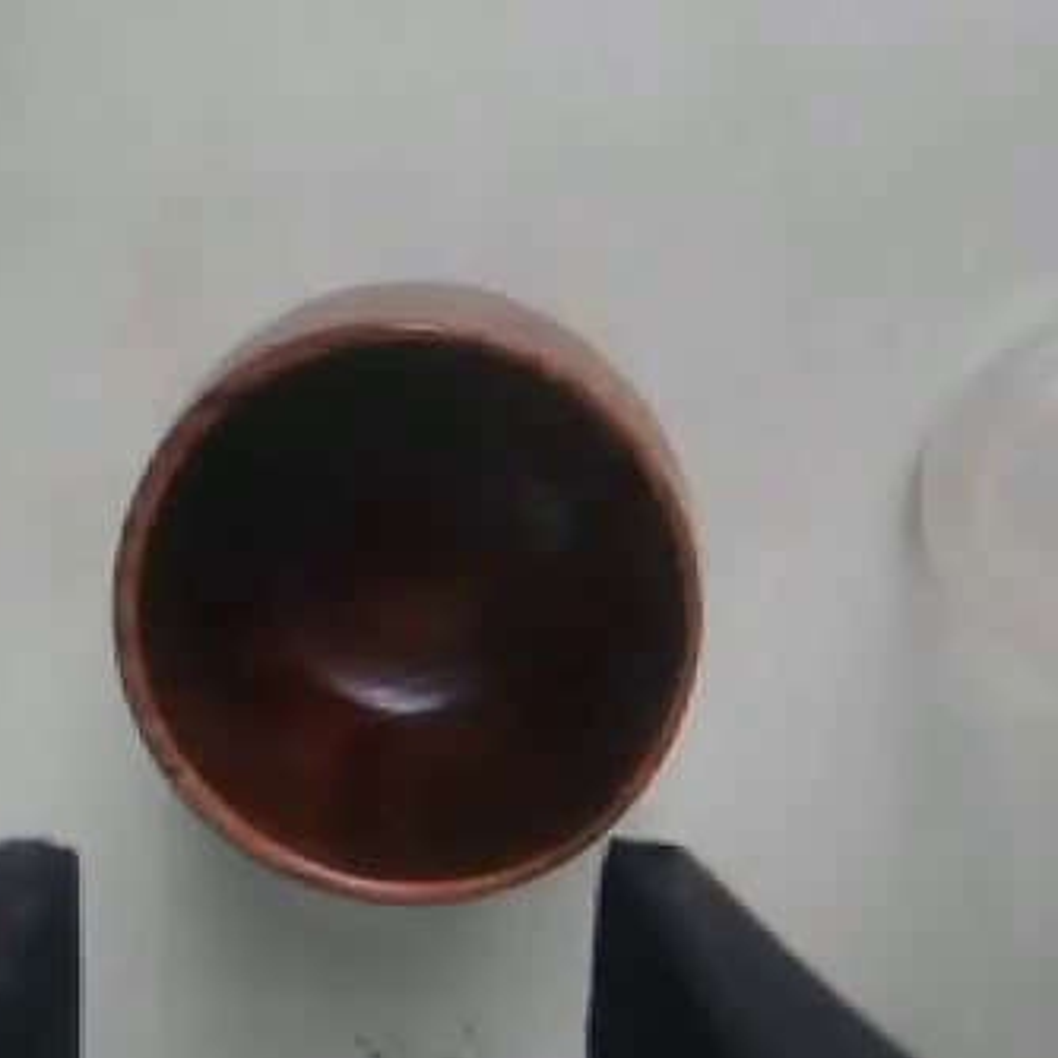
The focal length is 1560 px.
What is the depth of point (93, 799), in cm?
26.0
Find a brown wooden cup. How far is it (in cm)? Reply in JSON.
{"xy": [407, 562], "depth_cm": 23.5}
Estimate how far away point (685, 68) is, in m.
0.240
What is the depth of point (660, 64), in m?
0.240
